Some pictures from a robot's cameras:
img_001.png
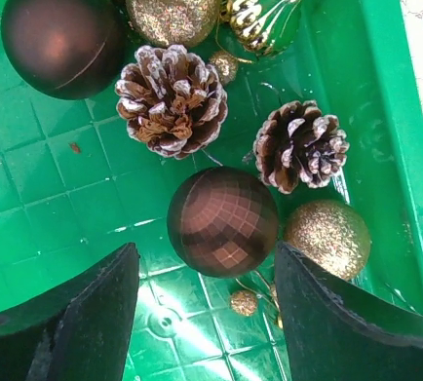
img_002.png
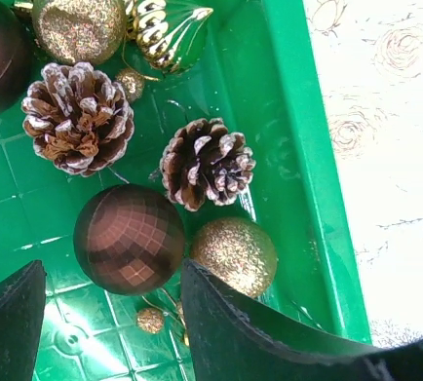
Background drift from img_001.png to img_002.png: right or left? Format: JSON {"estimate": "left"}
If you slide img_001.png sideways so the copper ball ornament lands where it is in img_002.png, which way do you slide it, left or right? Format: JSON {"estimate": "left"}
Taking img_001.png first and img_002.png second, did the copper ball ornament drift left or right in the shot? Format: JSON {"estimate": "left"}
